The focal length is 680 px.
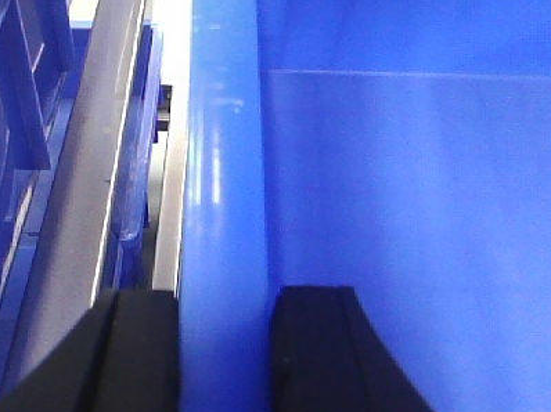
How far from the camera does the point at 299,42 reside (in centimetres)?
32.6

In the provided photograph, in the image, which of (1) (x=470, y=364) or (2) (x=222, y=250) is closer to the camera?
(2) (x=222, y=250)

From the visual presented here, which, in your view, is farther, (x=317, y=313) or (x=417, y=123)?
(x=417, y=123)

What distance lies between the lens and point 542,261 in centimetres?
30.8

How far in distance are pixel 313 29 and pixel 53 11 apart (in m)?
0.201

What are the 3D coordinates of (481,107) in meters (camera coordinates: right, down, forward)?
(0.101, -0.049, 0.345)

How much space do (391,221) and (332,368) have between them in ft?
0.730

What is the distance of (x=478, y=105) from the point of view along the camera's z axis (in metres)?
0.345

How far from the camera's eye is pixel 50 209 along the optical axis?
372mm

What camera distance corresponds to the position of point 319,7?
0.300 meters

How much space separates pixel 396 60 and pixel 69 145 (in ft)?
0.640

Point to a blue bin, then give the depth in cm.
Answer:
(452,221), 31.4 cm

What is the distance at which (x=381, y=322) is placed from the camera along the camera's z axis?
0.958ft

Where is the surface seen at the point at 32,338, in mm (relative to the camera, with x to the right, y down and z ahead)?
(-113, 61, 319)

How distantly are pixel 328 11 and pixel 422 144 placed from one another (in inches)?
3.11

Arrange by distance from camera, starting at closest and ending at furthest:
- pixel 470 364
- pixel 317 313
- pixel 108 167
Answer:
1. pixel 317 313
2. pixel 470 364
3. pixel 108 167

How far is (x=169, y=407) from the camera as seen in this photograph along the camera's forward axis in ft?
0.287

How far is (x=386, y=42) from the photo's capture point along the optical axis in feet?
1.056
